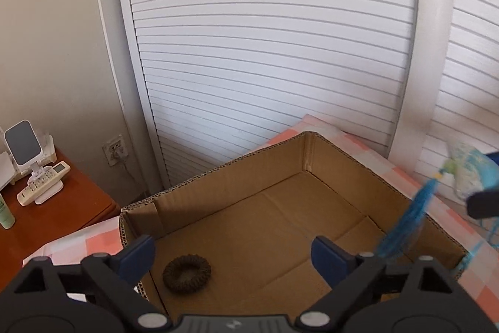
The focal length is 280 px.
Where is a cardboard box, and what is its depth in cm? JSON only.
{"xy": [254, 215], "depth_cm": 32.2}
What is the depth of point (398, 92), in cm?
37.4
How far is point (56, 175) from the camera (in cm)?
48.2
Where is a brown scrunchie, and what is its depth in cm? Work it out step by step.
Position in the image: (196, 263)
Opposite edges: (162, 277), (211, 270)
Apparent span = sqrt((211 - 162)^2 + (277 - 270)^2) = 49 px
Physical span ≈ 4.7 cm
Depth = focal length * physical span / apparent span = 280 * 4.7 / 49 = 26.9 cm
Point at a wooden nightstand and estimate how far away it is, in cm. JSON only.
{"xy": [83, 208], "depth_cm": 44.8}
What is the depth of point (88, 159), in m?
0.826
